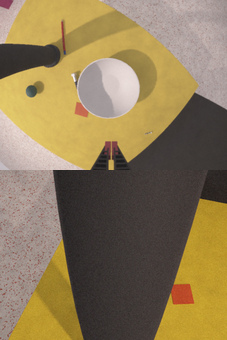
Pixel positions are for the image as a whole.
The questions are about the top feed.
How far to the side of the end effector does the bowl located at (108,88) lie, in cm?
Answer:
1.0 centimetres left or so.
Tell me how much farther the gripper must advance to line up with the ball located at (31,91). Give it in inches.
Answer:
9.7 inches more.
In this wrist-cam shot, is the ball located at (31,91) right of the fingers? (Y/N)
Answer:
N
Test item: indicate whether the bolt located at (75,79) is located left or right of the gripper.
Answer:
left
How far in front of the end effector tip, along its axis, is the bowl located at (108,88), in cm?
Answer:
About 28.9 centimetres.
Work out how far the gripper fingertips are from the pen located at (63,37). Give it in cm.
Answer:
I'd put it at 38.1 centimetres.
